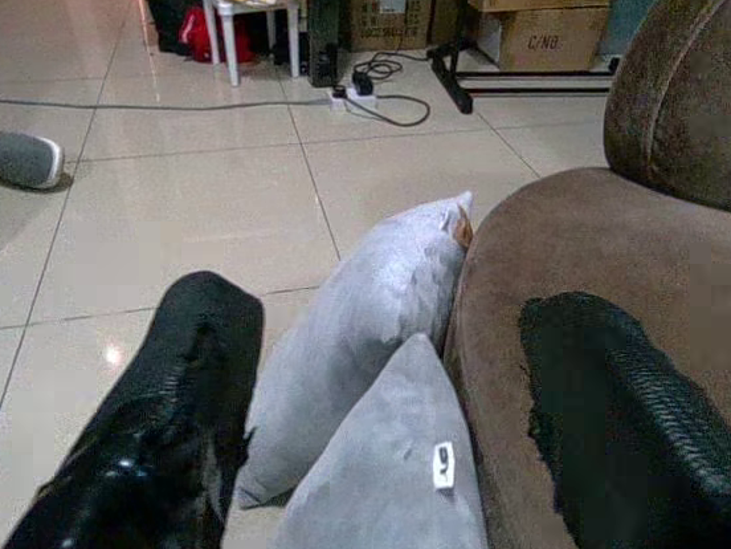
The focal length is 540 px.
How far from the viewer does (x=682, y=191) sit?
0.58m

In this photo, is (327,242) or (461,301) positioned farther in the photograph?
(327,242)

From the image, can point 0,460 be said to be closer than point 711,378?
No

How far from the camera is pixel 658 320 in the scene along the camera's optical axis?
0.40 metres

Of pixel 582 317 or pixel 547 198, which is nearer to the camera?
pixel 582 317

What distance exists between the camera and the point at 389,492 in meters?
0.32

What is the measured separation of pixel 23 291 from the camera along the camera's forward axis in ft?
3.23

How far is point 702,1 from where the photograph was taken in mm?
509

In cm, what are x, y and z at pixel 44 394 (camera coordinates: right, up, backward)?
(-50.2, -18.7, -83.1)

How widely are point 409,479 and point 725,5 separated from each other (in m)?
0.51

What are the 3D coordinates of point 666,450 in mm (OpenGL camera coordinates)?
(35, -20, -63)

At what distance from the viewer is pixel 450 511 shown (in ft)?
1.02

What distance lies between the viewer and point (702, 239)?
0.49 m

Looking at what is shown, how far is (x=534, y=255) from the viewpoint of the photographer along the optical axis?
47.3 cm

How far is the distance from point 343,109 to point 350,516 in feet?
4.59

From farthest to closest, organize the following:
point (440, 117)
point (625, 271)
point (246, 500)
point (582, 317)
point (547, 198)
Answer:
point (440, 117) > point (246, 500) > point (547, 198) > point (625, 271) > point (582, 317)

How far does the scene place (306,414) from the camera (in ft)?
1.84

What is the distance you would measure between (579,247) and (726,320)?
121mm

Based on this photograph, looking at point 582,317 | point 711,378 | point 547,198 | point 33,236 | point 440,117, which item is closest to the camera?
point 582,317

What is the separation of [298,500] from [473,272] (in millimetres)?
241

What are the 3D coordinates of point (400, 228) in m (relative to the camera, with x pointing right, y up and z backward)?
(0.037, 0.048, -0.562)

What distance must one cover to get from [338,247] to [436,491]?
80.7 centimetres

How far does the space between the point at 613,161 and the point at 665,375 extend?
62.0 cm
